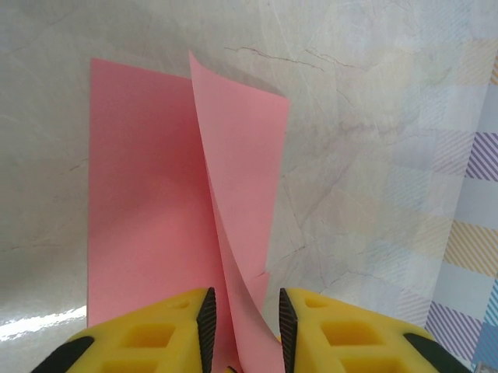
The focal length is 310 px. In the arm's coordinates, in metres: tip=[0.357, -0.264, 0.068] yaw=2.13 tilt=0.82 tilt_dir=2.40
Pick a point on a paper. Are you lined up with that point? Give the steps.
Paper: at (158, 245)
Going straight down, the gripper lands at: (162, 253)
Gap right in the image ≈ -0.002 m
Gap up in the image ≈ 0.005 m
Image right, in the arm's axes = (cos(yaw), sin(yaw)) = (cos(2.13), sin(2.13)) = (-0.531, 0.848)
Image up, in the arm's axes = (-sin(yaw), cos(yaw)) = (-0.848, -0.531)
Move = gap right * image right + gap up * image up = -0.002 * (-0.531, 0.848) + 0.005 * (-0.848, -0.531) = (-0.003, -0.004) m
Target = tip + move = (0.357, -0.264) + (-0.003, -0.004) = (0.354, -0.268) m
Length of the move = sqrt((-0.003)^2 + (-0.004)^2) = 0.005 m
Lined up (within 0.02 m)? 0.005 < 0.02, so yes
